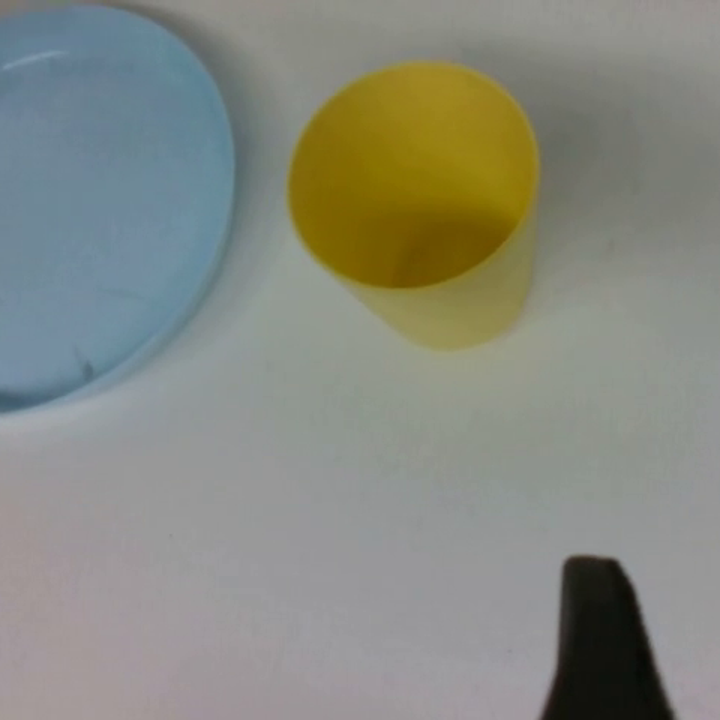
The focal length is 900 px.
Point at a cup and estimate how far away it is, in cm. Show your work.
Position in the image: (414, 195)
Opposite edges: (414, 63), (414, 341)
Span in the image = 341 − 63 = 278 px
Physical span ≈ 9.5 cm
Depth = focal length × physical span / span in the image = 900 × 9.5 / 278 = 30.8 cm
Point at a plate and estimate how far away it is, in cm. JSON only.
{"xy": [69, 195], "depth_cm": 39.5}
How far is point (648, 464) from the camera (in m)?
0.320
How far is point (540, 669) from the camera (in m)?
0.309
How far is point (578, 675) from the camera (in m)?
0.084
